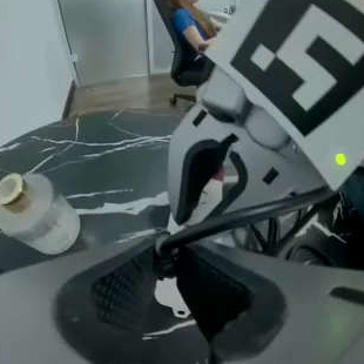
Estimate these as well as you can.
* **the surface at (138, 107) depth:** 57.4 inches.
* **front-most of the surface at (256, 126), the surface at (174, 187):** The surface at (256, 126).
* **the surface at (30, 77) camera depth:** 26.9 inches.
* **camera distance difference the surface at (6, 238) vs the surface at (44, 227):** 1.5 inches.
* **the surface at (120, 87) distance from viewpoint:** 64.7 inches.
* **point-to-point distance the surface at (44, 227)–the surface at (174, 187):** 4.8 inches.
